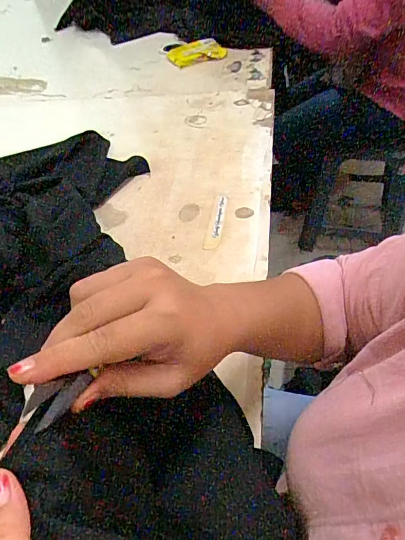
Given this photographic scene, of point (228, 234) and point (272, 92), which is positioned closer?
point (228, 234)

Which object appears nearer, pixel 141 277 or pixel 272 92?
pixel 141 277

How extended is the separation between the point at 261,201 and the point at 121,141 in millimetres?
304

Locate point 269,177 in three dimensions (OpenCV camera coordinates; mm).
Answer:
(103, -143, 604)

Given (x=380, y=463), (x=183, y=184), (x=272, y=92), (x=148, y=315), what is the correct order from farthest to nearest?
(x=272, y=92) > (x=183, y=184) > (x=380, y=463) > (x=148, y=315)

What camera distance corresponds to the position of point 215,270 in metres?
0.495

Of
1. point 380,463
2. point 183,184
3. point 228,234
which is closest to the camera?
point 380,463

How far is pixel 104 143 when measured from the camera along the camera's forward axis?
27.97 inches

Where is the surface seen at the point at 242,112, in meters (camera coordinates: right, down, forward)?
(0.075, -0.295, 0.733)

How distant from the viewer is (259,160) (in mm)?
633

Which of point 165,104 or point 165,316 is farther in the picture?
point 165,104

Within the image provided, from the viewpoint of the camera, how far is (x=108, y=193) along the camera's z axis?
0.617 metres

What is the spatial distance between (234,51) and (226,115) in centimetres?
28.4

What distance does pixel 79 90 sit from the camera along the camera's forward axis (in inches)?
47.41

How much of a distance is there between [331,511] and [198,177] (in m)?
0.490

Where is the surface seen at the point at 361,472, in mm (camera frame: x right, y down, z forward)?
(98, 125, 241)

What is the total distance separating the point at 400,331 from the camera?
0.267 m

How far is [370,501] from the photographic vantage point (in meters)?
0.229

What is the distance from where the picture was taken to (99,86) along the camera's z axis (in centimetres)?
106.1

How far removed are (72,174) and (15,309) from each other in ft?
0.801

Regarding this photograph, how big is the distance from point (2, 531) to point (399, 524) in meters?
0.193

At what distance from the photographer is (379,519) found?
8.67 inches

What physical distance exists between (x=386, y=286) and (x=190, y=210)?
1.109ft
